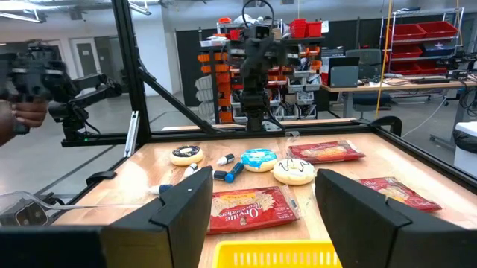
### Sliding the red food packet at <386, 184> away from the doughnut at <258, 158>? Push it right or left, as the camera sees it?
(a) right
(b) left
a

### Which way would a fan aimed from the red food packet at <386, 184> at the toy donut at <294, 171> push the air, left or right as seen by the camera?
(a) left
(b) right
a

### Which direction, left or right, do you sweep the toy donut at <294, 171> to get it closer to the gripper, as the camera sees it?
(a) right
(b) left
b

